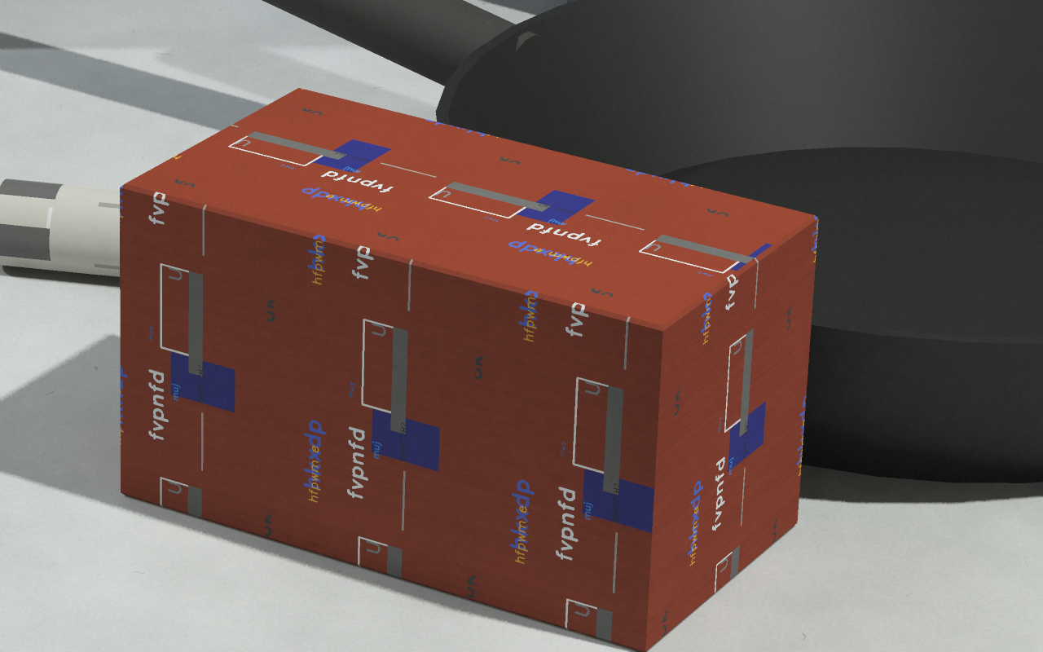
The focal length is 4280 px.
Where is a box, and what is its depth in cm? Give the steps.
Location: (466, 361)
Opposite edges: (120, 283), (802, 451)
Apparent span = √((802 − 120)² + (451 − 283)²) = 702 px
Actual span ≈ 14.9 cm
Distance = focal length × actual span ÷ apparent span = 4280 × 14.9 ÷ 702 = 90.8 cm
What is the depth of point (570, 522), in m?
0.868
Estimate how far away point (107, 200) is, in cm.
102.4
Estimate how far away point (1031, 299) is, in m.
1.031
